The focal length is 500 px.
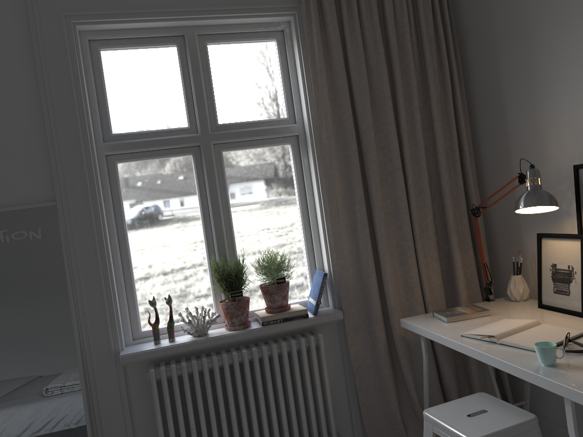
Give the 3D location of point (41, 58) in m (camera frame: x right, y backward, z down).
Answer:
(-1.12, -2.27, -0.71)

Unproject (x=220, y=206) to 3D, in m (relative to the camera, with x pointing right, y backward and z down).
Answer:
(-0.36, -2.56, -0.05)

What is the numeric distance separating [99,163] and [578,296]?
86.4 inches

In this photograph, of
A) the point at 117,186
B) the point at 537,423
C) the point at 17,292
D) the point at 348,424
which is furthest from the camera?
the point at 348,424

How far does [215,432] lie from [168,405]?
255mm

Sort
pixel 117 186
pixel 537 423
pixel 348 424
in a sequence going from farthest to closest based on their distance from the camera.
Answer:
pixel 348 424, pixel 117 186, pixel 537 423

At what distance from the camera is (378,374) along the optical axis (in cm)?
256

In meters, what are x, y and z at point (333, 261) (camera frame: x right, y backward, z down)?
(0.22, -2.61, 0.23)

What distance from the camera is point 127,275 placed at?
247 centimetres

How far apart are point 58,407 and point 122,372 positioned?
293 mm

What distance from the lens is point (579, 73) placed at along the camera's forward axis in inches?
80.3

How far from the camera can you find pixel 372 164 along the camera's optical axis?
252 cm

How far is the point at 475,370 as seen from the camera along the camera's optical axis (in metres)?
2.57

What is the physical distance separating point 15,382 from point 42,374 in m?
0.11

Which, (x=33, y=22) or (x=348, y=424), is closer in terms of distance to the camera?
(x=33, y=22)

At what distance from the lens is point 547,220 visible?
91.3 inches

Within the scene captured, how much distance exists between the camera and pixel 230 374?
2490mm

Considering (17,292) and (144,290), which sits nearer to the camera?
(17,292)

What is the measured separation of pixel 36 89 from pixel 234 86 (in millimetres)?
928

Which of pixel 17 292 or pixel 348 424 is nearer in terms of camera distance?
pixel 17 292

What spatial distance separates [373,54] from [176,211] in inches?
50.6

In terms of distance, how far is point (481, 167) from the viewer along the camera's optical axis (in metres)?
2.74

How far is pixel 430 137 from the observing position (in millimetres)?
2700
